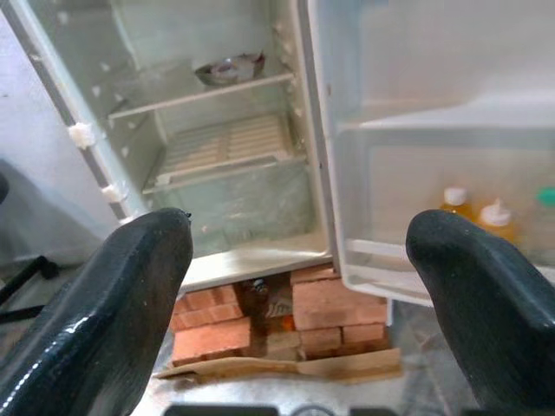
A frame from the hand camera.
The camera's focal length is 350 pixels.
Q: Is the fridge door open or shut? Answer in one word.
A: Open
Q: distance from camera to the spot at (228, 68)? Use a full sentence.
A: Looking through the camera, the spot at (228, 68) is about 695 mm away.
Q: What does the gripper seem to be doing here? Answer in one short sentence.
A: It seems to be reaching toward a fridge, perhaps to put something in, take something out or move the door.
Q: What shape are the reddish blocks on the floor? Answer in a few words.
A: Rectangular blocks
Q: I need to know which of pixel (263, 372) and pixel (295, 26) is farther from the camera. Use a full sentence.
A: Between pixel (295, 26) and pixel (263, 372), the one that lies farther from the camera is pixel (263, 372).
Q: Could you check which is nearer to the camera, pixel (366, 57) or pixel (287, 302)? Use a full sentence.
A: Measured from the camera, the closer of pixel (366, 57) and pixel (287, 302) is pixel (366, 57).
